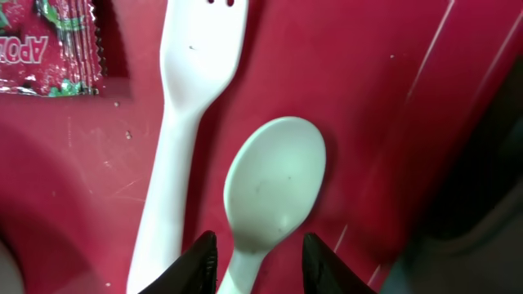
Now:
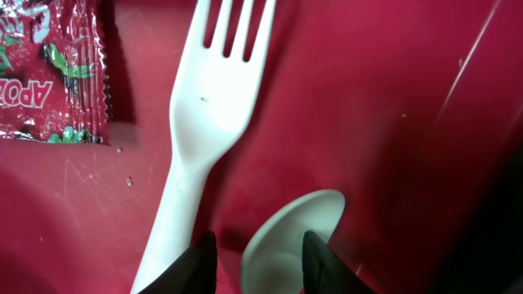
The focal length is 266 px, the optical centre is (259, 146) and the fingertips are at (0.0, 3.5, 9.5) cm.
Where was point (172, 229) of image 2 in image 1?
[169, 176]
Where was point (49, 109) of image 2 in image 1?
[46, 63]
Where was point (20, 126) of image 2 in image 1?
[22, 81]
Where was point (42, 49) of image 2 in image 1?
[35, 4]
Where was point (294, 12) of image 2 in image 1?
out of view
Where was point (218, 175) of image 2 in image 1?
[211, 127]
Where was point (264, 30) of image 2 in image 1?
out of view
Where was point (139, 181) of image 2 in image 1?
[137, 134]
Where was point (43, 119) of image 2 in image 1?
[42, 74]
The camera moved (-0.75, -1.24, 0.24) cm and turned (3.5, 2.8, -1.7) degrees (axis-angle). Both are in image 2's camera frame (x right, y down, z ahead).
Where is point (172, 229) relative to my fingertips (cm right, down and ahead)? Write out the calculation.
Match in image 1: (169, 176)
Lens distortion: small
With the camera's turn undone = (169, 176) rotated by (-3.5, -2.8, 1.7) degrees = (152, 190)
Disparity in y = 190 − 229 = -39 px
Pixels from centre = 190 − 146 = 44 px
Depth = (focal length × move down − pixels from centre × move ahead) ÷ disparity = (266 × (-1.24) − 44 × 0.24) ÷ (-39) = (-329.84 − 10.56) ÷ (-39) = -340.4 ÷ (-39) = 8.7 cm
Right of the camera = (x − centre x) × depth ÷ focal length = (172 − 259) × 8.7 ÷ 266 = -2.8 cm
Down from the camera = (y − centre y) × depth ÷ focal length = (229 − 146) × 8.7 ÷ 266 = 2.7 cm
Offset = (right, down, depth) − fingertips = (-2.8, 2.7, 8.7) − (0.0, 3.5, 9.5) = (-2.8, -0.8, -0.8) cm
Between the fingers? maybe
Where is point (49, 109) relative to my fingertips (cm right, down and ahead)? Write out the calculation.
Match in image 1: (46, 63)
Lens distortion: small
With the camera's turn undone = (46, 63) rotated by (-3.5, -2.8, 1.7) degrees = (30, 71)
Disparity in y = 71 − 109 = -38 px
Pixels from centre = 71 − 146 = -75 px
Depth = (focal length × move down − pixels from centre × move ahead) ÷ disparity = (266 × (-1.24) − (-75) × 0.24) ÷ (-38) = (-329.84 − (-18)) ÷ (-38) = -311.84 ÷ (-38) = 8.2 cm
Right of the camera = (x − centre x) × depth ÷ focal length = (49 − 259) × 8.2 ÷ 266 = -6.5 cm
Down from the camera = (y − centre y) × depth ÷ focal length = (109 − 146) × 8.2 ÷ 266 = -1.1 cm
Offset = (right, down, depth) − fingertips = (-6.5, -1.1, 8.2) − (0.0, 3.5, 9.5) = (-6.5, -4.6, -1.3) cm
Between the fingers? no
